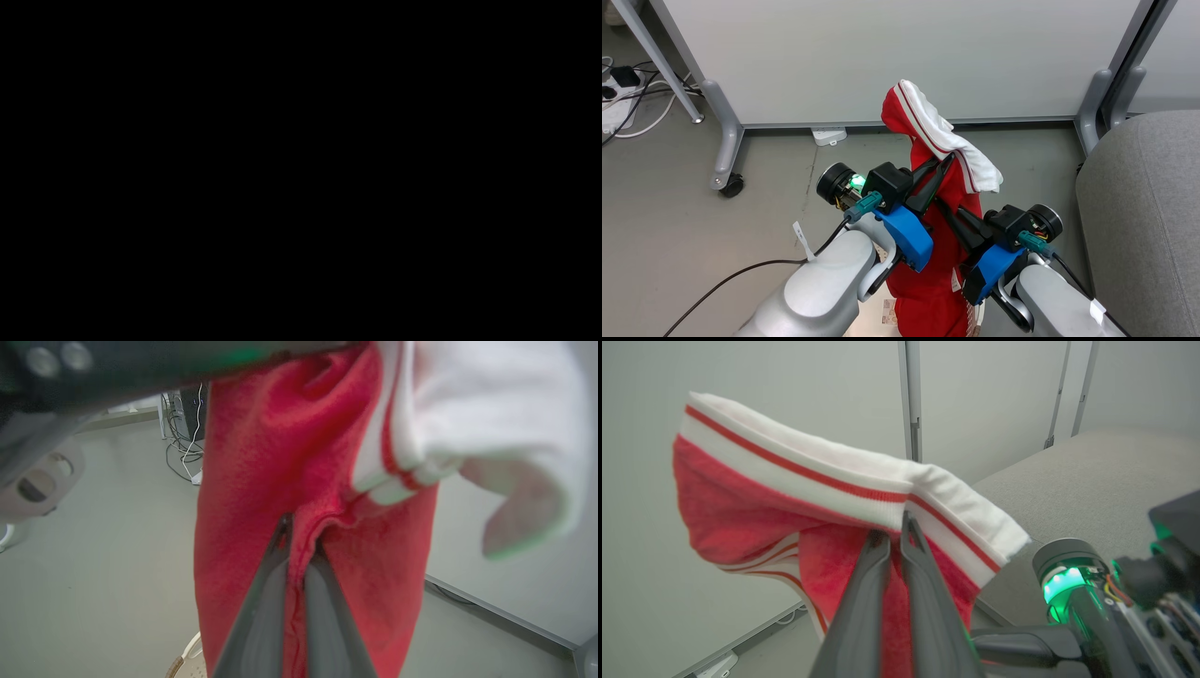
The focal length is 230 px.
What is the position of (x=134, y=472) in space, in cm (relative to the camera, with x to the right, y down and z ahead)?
(-86.5, -18.4, 119.8)

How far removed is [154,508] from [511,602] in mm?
1235

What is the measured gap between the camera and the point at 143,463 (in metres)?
1.299

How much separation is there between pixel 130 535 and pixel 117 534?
1.92 inches

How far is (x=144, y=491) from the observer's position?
1.084m

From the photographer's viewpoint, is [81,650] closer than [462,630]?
Yes

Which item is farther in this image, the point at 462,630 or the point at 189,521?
the point at 189,521

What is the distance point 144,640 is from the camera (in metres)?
0.527

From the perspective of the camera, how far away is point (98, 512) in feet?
2.879

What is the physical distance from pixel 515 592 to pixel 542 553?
12.1 centimetres

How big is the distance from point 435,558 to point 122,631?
0.812 metres

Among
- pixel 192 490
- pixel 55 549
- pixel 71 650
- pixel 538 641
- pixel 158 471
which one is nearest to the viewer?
pixel 71 650

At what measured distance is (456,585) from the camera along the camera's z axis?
1.927 ft

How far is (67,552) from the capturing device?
69.5 cm

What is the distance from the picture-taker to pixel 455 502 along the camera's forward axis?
510 millimetres

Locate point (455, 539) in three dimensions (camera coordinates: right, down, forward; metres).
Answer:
(0.383, 0.078, 0.542)

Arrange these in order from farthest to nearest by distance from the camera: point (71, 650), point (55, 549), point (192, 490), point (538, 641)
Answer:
point (192, 490) → point (55, 549) → point (538, 641) → point (71, 650)

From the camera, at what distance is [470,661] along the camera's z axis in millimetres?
513

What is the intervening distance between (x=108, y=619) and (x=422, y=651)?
0.783 m

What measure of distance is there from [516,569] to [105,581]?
107.2 centimetres

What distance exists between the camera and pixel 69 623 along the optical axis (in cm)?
53.7

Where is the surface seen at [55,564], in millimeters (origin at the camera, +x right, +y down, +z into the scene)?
(-724, 171, 650)

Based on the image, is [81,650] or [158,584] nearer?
[81,650]
